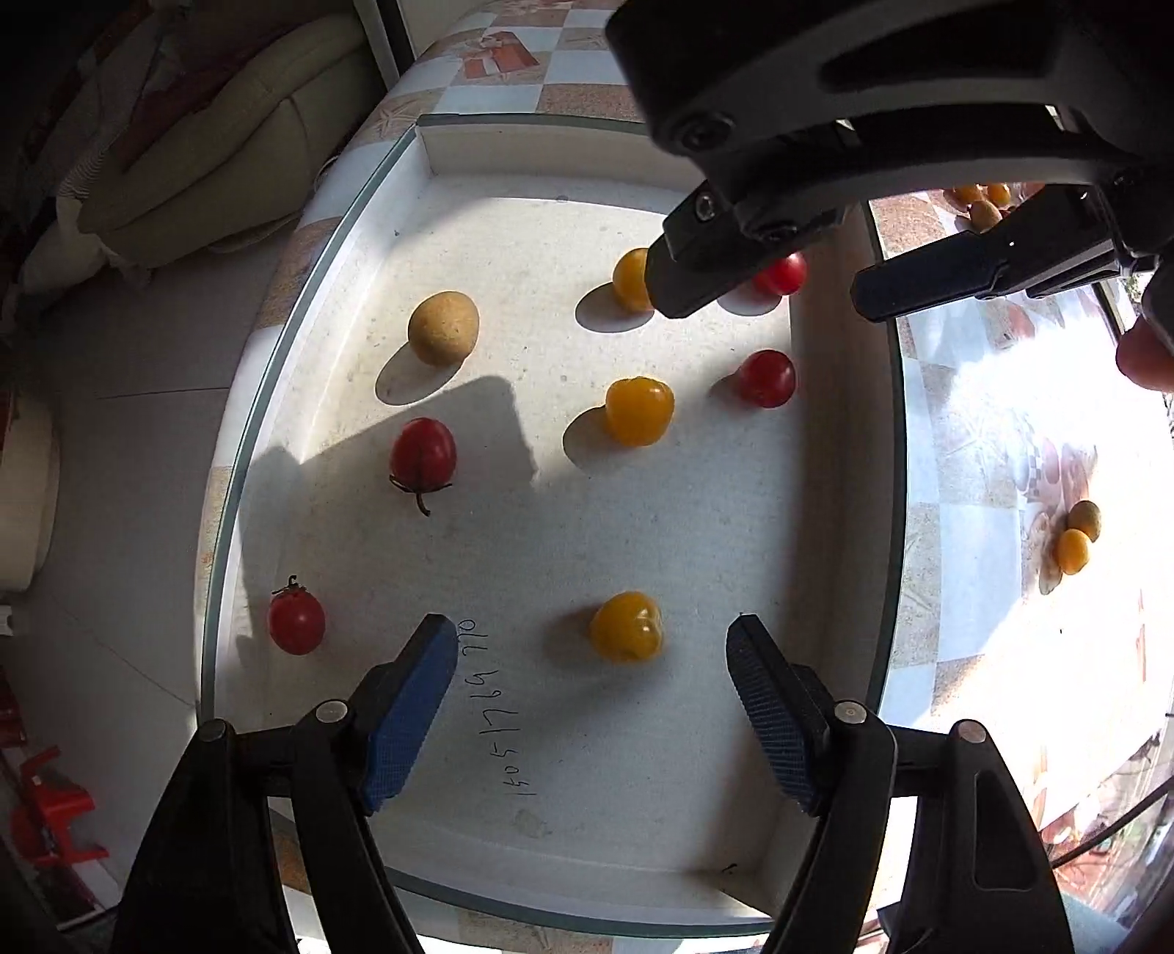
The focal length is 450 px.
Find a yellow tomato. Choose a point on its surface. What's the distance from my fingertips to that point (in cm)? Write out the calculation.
Where the fingertips would meet: pixel (590, 619), depth ≈ 13.1 cm
Yellow tomato: pixel (625, 627), depth ≈ 12.2 cm
Ahead = object depth − fingertip depth = 12.2 − 13.1 = -0.9 cm
Right of the fingertips ≈ 1.0 cm
Down from the fingertips ≈ 0.0 cm
Total distance = √(ahead² + right² + down²) = √((-0.9)² + 1.0² + 0.0²) = 1.3 cm
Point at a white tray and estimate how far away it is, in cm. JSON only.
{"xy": [650, 820], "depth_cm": 12.6}
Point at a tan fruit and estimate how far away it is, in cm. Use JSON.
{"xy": [446, 323], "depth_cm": 13.2}
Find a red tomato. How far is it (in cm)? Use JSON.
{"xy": [295, 614], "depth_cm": 12.2}
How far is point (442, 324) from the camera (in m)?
0.13
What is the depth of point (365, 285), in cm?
16.2
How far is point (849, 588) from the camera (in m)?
0.13
